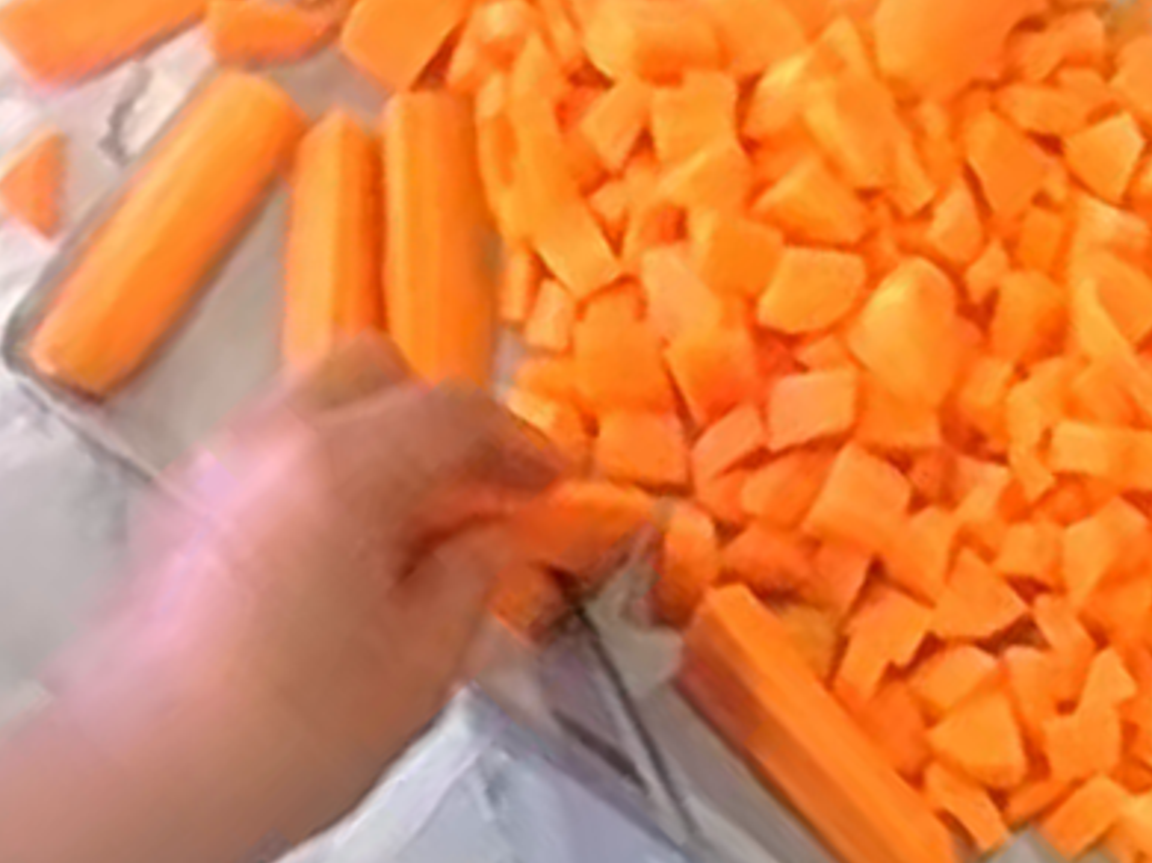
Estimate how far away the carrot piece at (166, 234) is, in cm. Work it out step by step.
Opposite edges: (277, 83), (58, 386)
Physical span ≈ 9.6 cm
Span in pixels = √((277 − 58)² + (386 − 83)²) = 374 px
Focal length ≈ 2250 px
Depth = focal length × physical span ÷ span in pixels = 2250 × 9.6 ÷ 374 = 57.8 cm
